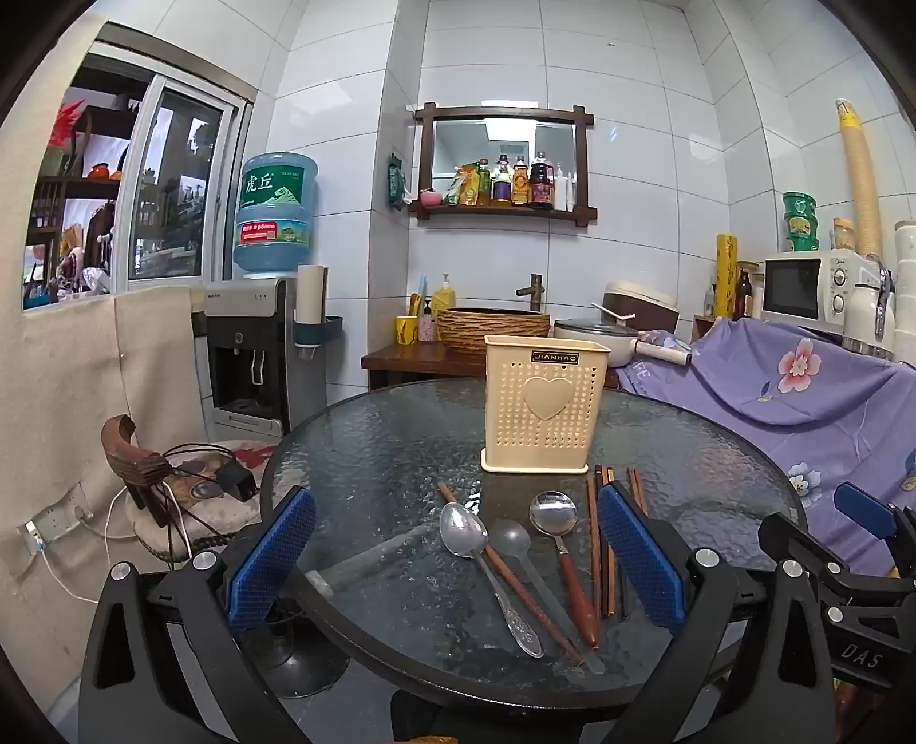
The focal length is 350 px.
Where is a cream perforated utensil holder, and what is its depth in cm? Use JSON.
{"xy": [538, 403], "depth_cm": 38.5}
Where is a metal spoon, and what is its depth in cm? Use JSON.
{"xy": [465, 529], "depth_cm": 27.1}
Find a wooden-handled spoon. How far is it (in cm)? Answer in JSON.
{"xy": [552, 512], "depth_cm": 30.0}
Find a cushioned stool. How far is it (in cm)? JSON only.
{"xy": [189, 491], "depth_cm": 44.4}
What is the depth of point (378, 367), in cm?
108.1
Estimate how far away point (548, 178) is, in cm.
116.5
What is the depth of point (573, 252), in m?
1.322
